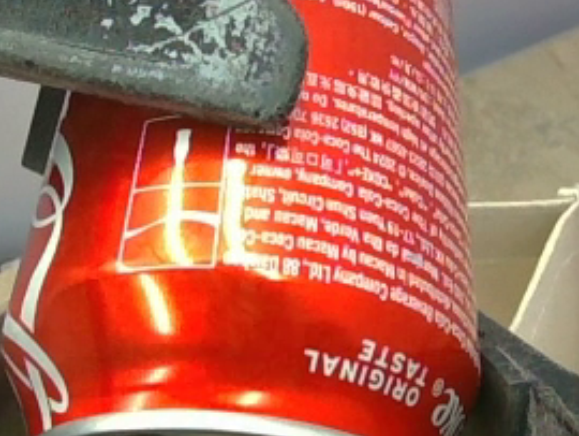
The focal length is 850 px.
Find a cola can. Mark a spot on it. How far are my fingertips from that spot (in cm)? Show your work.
Where the fingertips would meet: pixel (243, 315), depth ≈ 15.0 cm
Cola can: pixel (260, 194), depth ≈ 9.9 cm
Ahead = object depth - fingertip depth = 9.9 - 15.0 = -5.1 cm
Right of the fingertips ≈ 0.2 cm
Down from the fingertips ≈ -1.9 cm
Distance = √(ahead² + right² + down²) = √((-5.1)² + 0.2² + (-1.9)²) = 5.4 cm
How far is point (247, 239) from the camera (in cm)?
9.6
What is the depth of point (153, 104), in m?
0.101
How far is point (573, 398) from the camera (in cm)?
9.6
